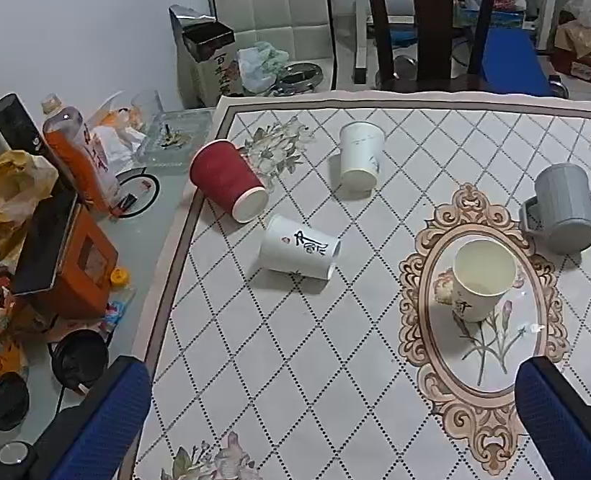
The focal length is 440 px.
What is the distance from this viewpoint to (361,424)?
0.454 m

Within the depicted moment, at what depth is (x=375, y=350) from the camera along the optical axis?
19.78 inches

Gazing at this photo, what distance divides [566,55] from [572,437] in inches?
94.94

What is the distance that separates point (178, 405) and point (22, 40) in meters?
0.636

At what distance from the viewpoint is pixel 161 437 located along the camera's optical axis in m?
0.474

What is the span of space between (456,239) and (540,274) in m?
0.126

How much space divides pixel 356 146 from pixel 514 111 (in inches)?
13.45

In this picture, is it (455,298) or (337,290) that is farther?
(337,290)

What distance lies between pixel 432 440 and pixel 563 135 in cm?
57.3

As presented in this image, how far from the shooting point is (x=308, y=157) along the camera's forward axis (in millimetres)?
714

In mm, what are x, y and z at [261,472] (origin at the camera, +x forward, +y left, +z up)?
(436, 40, -253)

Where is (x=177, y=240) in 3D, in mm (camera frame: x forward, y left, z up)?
(649, 177, -1)

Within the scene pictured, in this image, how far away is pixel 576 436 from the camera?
73 millimetres

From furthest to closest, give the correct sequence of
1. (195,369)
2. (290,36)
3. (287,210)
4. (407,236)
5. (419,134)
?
1. (290,36)
2. (419,134)
3. (287,210)
4. (407,236)
5. (195,369)

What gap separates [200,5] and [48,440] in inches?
58.78

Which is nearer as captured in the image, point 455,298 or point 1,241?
point 455,298

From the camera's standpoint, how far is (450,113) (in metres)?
0.733

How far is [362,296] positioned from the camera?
55.0 cm

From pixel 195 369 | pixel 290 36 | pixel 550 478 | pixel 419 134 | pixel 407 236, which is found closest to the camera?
pixel 550 478

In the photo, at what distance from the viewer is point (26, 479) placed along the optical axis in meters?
0.066

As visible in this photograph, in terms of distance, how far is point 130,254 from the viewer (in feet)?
2.144

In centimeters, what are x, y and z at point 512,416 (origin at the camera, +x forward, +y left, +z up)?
(42.3, -23.7, -19.9)

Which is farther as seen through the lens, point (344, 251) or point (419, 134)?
point (419, 134)
